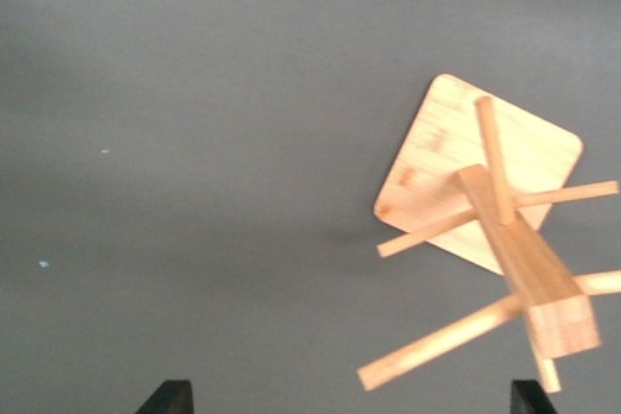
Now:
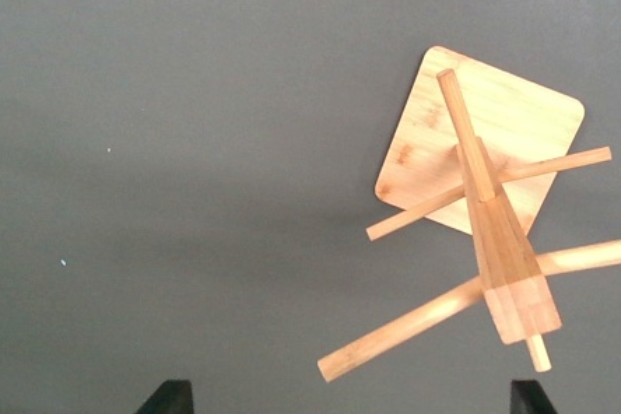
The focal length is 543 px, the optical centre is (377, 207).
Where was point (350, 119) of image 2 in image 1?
[355, 138]
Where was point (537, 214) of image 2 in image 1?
hidden
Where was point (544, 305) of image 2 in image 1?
[584, 324]
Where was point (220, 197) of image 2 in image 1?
[217, 207]
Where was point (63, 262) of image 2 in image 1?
[45, 264]
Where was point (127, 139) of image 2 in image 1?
[126, 142]
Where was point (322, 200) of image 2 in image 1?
[320, 217]
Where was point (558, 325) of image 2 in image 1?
[596, 343]
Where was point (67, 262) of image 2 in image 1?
[49, 264]
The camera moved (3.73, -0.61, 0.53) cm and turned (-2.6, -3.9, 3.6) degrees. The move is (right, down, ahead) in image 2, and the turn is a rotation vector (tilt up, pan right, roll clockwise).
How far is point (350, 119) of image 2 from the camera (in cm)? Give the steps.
Match in image 1: (355, 138)
Lens distortion: small
With the camera's turn undone = (355, 138) rotated by (2.6, 3.9, -3.6) degrees = (387, 113)
Parallax in x = 387 - 350 = 37 px
Pixels from centre = 387 - 377 = 10 px
Depth = (focal length * move right - pixels from centre * move ahead) / parallax = (543 * 3.73 - 10 * 0.53) / 37 = (2025.39 - 5.3) / 37 = 2020.09 / 37 = 54.6 cm
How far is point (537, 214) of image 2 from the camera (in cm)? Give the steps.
Match in image 1: hidden, so can't triangulate
Estimated depth ~ 54.9 cm
